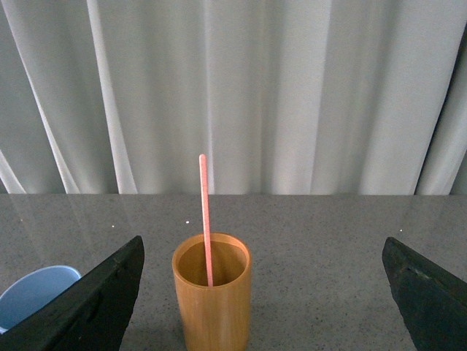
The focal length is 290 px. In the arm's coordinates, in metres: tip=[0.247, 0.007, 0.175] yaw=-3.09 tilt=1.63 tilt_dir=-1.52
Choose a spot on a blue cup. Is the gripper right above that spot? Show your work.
Blue cup: at (38, 288)
Spot straight below the gripper: below the picture
Error right in the picture ≈ -0.232 m
Error up in the picture ≈ 0.151 m
Picture right, in the arm's axes = (cos(yaw), sin(yaw)) = (cos(-3.09), sin(-3.09)) = (-0.999, -0.052)
Picture up, in the arm's axes = (-sin(yaw), cos(yaw)) = (0.052, -0.999)
Move = error right × picture right + error up × picture up = -0.232 × (-0.999, -0.052) + 0.151 × (0.052, -0.999) = (0.240, -0.139) m
Goal = tip + move = (0.247, 0.007) + (0.240, -0.139) = (0.487, -0.132) m
Length of the move = √(0.240² + (-0.139)²) = 0.277 m
Lined up (within 0.02 m)? 0.277 ≥ 0.02, so no
